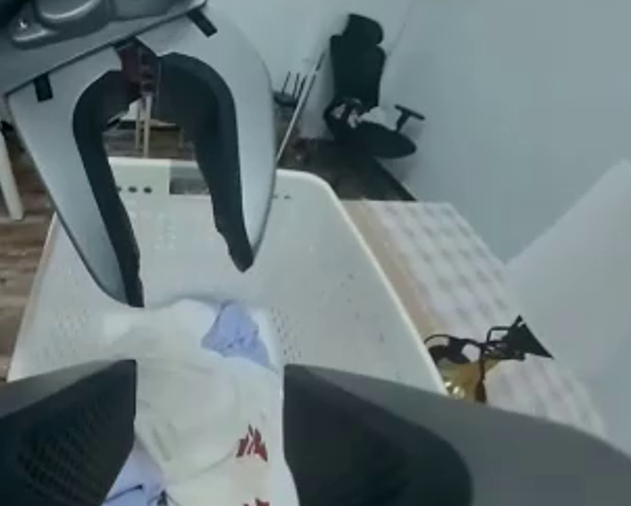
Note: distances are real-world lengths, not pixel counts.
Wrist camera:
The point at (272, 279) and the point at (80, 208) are 32.1 cm apart.
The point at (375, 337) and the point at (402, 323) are 3.4 cm apart.
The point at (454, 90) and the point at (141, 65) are 224.0 cm apart.
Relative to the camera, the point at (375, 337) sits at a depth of 28.1 cm.
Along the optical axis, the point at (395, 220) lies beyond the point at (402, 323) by 50.6 cm.
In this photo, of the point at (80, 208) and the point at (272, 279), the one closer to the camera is the point at (80, 208).
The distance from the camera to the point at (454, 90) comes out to 189.0 cm.
